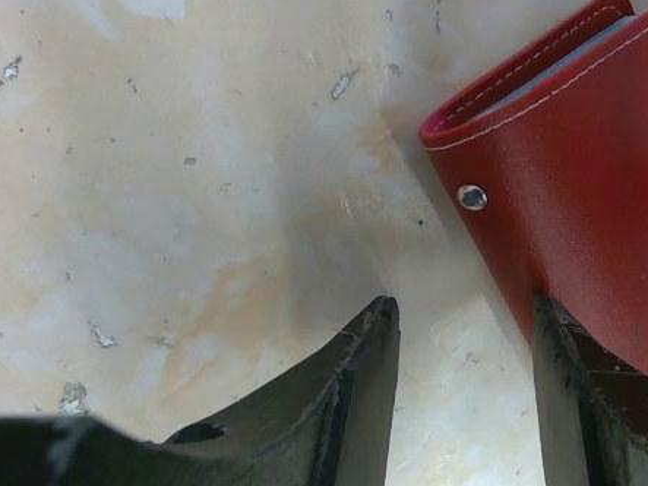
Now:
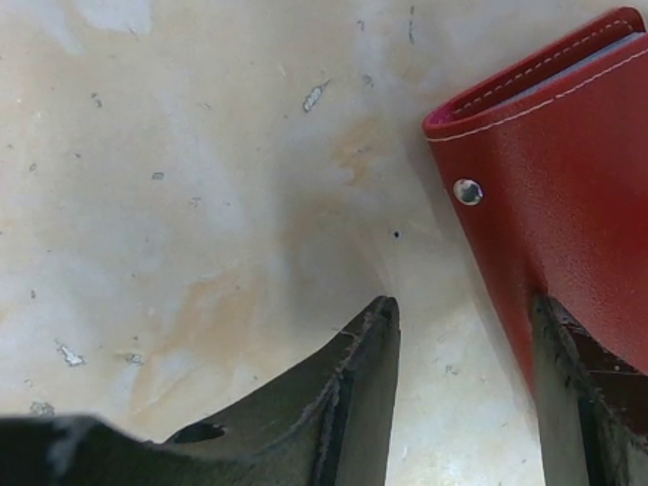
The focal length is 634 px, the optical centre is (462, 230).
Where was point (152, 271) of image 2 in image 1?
[183, 255]
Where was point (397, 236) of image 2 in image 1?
[421, 224]
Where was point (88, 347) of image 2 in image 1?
[120, 329]
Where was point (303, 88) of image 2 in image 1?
[332, 76]
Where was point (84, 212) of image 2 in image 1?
[118, 196]
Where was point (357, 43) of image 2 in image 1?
[385, 32]
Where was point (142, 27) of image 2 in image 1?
[177, 13]
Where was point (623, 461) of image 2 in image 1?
on the gripper
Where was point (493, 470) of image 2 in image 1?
[512, 458]
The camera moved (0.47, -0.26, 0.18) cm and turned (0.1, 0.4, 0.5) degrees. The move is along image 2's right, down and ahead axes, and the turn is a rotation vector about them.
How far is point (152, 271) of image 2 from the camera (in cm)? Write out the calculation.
In image 1: (183, 255)
Lens distortion: small
Corrected for the turn = (183, 255) rotated by (-0.1, -0.4, -0.5) degrees = (178, 259)
Shift in x = 178 - 152 = 26 px
Pixels from centre = 178 - 462 = -284 px
Depth = (focal length * move right - pixels from centre * move ahead) / shift = (634 * 0.47 - (-284) * 0.18) / 26 = (297.98 - (-51.12)) / 26 = 349.1 / 26 = 13.4 cm
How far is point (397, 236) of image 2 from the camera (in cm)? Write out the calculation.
In image 1: (421, 224)
Lens distortion: small
Corrected for the turn = (421, 224) rotated by (-0.1, -0.4, -0.5) degrees = (417, 225)
Shift in x = 417 - 397 = 20 px
Pixels from centre = 417 - 462 = -45 px
Depth = (focal length * move right - pixels from centre * move ahead) / shift = (634 * 0.47 - (-45) * 0.18) / 20 = (297.98 - (-8.1)) / 20 = 306.08 / 20 = 15.3 cm
